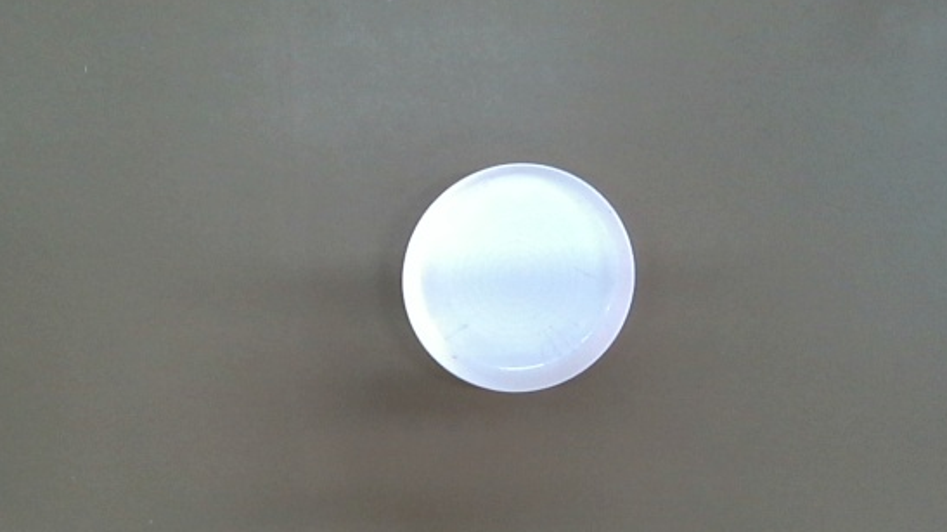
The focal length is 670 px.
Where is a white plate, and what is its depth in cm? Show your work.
Location: (520, 255)
Opposite edges: (436, 360), (600, 196)
Size in pixels = sqrt((600 - 436)^2 + (360 - 196)^2) = 232 px
Physical size ≈ 18.5 cm
Depth = focal length * physical size / size in pixels = 670 * 18.5 / 232 = 53.4 cm
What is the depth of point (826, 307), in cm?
55.6
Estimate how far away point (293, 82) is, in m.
0.515
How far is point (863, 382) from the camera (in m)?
0.571
